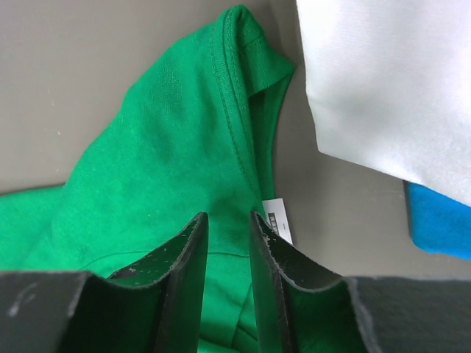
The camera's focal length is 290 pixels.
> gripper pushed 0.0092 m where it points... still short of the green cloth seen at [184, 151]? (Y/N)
Y
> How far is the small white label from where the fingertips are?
0.025 m
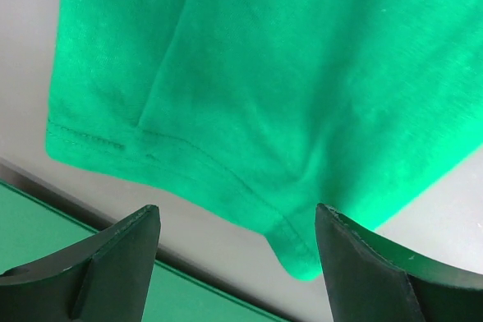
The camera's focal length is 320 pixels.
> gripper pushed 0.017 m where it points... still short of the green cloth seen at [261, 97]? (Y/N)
Y
